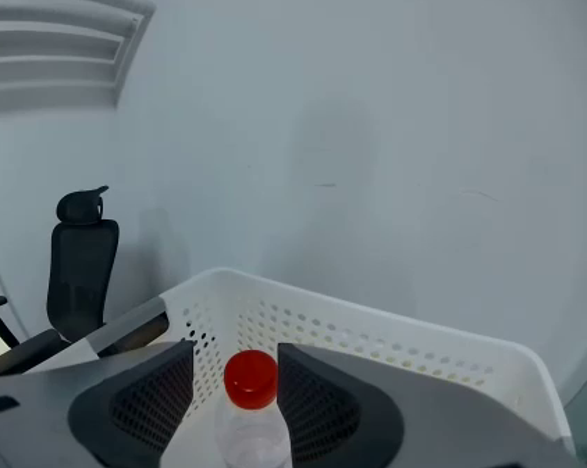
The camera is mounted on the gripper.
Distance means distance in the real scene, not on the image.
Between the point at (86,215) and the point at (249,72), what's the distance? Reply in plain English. distance from the point at (86,215) to the point at (249,72) is roughly 848 mm
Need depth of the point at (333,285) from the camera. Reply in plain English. The camera sees the point at (333,285) at a depth of 748 mm.
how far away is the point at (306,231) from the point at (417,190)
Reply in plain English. As the crow flies, the point at (417,190) to the point at (306,231) is 357 mm.
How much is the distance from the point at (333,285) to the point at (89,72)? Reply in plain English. From the point at (333,285) to the point at (89,72) it is 1757 mm.
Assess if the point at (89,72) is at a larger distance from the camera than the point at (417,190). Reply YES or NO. YES
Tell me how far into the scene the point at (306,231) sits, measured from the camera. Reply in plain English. In this image, the depth of the point at (306,231) is roughly 729 mm.
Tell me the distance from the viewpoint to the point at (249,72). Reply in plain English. The point at (249,72) has a depth from the camera of 615 mm.
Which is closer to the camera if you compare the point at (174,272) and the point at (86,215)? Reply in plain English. Weighing the point at (174,272) against the point at (86,215) for camera distance, the nearer is the point at (86,215).
